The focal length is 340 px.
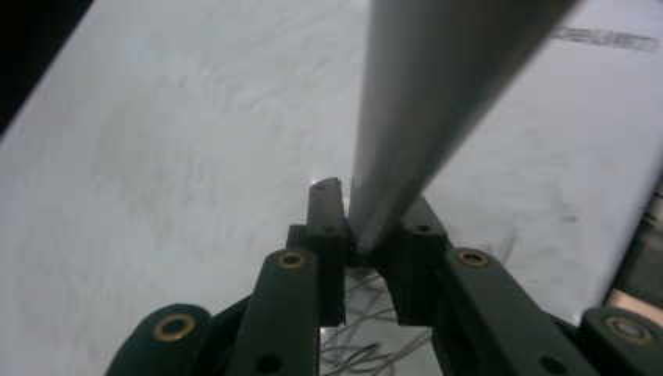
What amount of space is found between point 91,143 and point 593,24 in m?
0.271

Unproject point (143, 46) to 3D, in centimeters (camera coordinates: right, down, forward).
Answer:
(-13.1, -9.8, 23.5)

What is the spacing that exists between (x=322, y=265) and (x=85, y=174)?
208mm

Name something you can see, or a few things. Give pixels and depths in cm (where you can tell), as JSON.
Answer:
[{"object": "board", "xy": [157, 157], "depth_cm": 18.9}, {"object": "marker", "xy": [422, 94]}]

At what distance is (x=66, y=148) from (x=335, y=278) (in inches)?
9.74

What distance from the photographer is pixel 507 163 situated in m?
0.112

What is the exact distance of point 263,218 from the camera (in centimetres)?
14.6

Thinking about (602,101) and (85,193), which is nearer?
(602,101)

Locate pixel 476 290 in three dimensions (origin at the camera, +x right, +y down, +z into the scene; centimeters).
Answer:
(2.6, 1.9, 6.2)

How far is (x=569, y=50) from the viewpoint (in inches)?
4.54

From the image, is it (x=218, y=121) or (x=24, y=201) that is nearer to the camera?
(x=218, y=121)

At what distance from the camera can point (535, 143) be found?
0.111 metres

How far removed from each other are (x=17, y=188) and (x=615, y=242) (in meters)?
0.341

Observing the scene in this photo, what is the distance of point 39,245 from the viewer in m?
0.210

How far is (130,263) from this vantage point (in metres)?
0.171

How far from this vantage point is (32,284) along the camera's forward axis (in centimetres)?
20.1

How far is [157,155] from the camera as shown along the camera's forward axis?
7.47 inches

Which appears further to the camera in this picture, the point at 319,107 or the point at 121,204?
the point at 121,204
